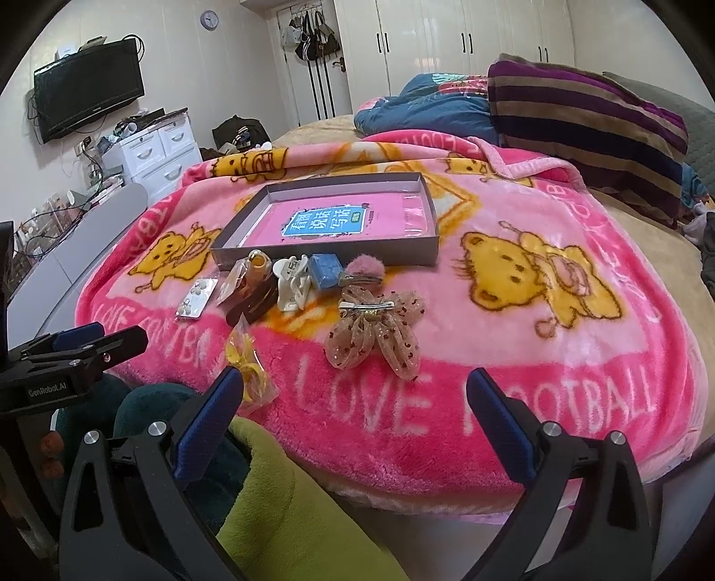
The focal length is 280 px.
d(the point at 434,100, the point at 154,297) (cm) ... 81.1
range to the point at 446,202 (cm) ... 43.4
point-to-point distance the point at 172,98–the point at 195,282 (cm) ... 204.3
the point at 154,297 distance from lens (cm) ... 34.2
the point at 195,282 distance from viewpoint (cm) ... 34.5
depth of the point at 165,204 (cm) ... 48.1
